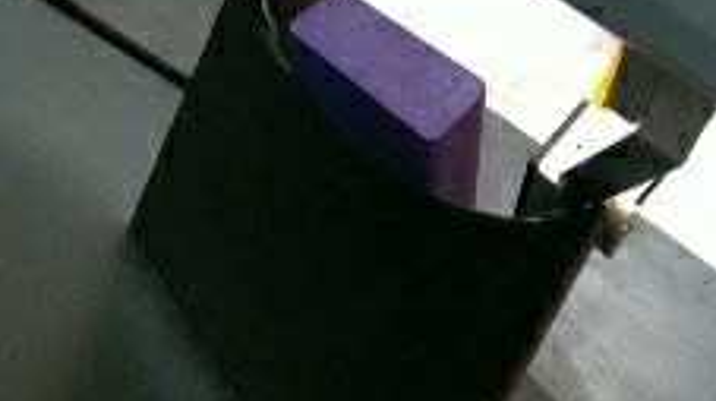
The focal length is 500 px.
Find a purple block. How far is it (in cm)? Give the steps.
Position in the image: (408, 102)
Edge pixels: (290, 25), (476, 149)
Span in pixels = √((476 - 290)² + (149 - 25)²) = 224 px
Actual span ≈ 5.5 cm
Distance from the camera = focal length × actual span / span in pixels = 500 × 5.5 / 224 = 12.3 cm
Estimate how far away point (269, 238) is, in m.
0.129
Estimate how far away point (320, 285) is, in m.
0.119
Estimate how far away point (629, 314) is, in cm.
35.1
